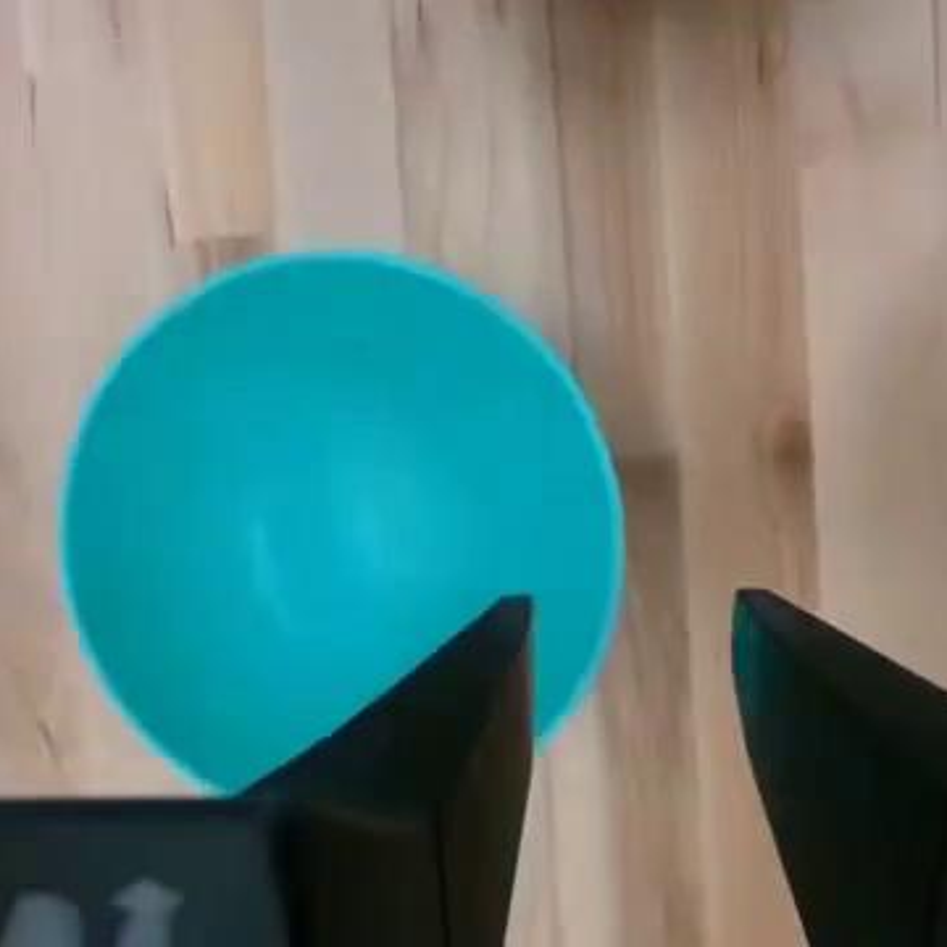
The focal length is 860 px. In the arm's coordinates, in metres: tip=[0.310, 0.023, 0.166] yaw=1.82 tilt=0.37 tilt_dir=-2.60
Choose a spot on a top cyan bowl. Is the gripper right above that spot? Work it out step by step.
Top cyan bowl: at (340, 464)
Spot straight below the gripper: (641, 542)
Gap right in the image ≈ -0.103 m
Gap up in the image ≈ 0.026 m
Image right, in the arm's axes = (cos(yaw), sin(yaw)) = (cos(1.82), sin(1.82)) = (-0.247, 0.969)
Image up, in the arm's axes = (-sin(yaw), cos(yaw)) = (-0.969, -0.247)
Move = gap right × image right + gap up × image up = -0.103 × (-0.247, 0.969) + 0.026 × (-0.969, -0.247) = (0.000, -0.106) m
New position = tip + move = (0.310, 0.023) + (0.000, -0.106) = (0.310, -0.083) m
Distance to move = √(0.000² + (-0.106)²) = 0.106 m
Lined up (within 0.02 m)? 0.106 ≥ 0.02, so no
